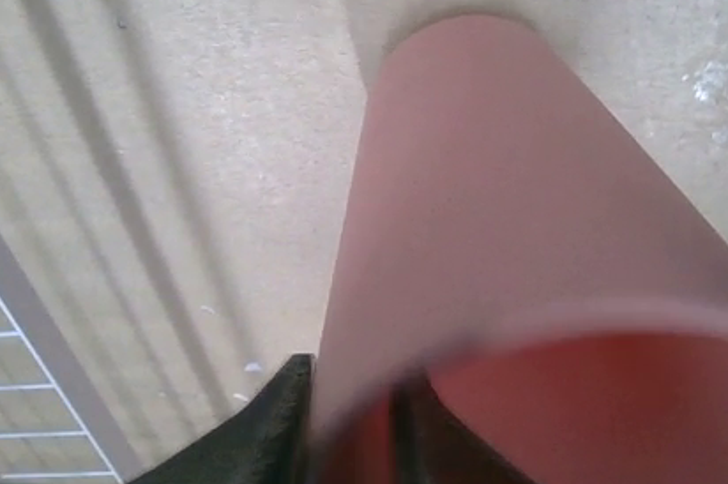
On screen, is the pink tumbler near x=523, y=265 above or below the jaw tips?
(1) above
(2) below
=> (1)
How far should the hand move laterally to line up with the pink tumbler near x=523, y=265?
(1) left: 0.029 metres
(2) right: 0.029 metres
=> (2)
